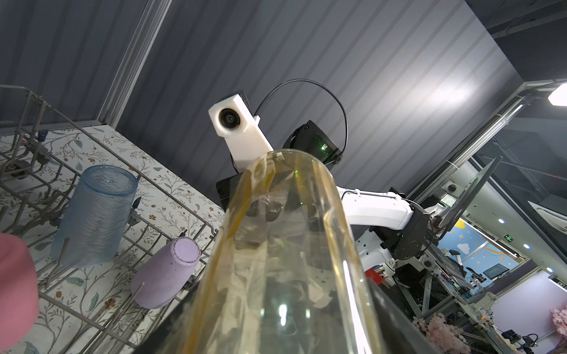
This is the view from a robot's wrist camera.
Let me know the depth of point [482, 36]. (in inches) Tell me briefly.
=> 22.8 inches, roughly.
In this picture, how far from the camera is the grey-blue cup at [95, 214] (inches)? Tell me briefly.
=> Approximately 11.1 inches.
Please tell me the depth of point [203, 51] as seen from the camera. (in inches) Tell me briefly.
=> 24.4 inches.
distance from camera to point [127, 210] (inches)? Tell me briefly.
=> Point [127, 210] sits about 12.5 inches away.
